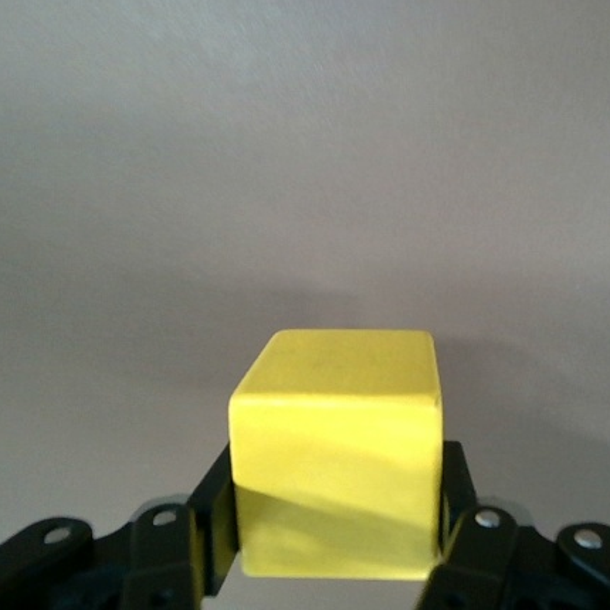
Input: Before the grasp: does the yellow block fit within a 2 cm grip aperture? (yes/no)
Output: no
